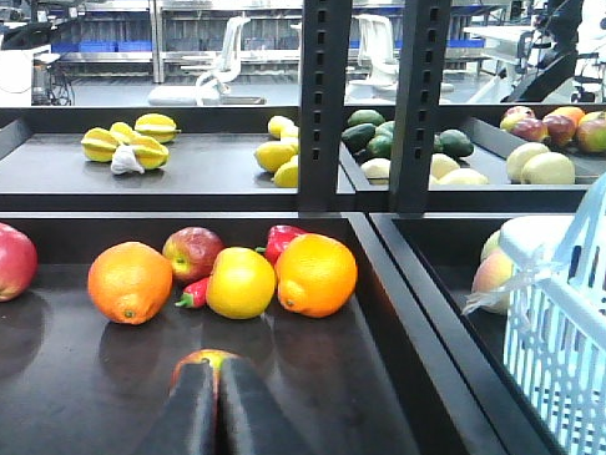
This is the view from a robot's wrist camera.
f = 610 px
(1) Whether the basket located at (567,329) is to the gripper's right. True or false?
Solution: true
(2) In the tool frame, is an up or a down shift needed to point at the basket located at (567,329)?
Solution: down
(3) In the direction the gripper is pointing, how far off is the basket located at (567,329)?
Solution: approx. 299 millimeters
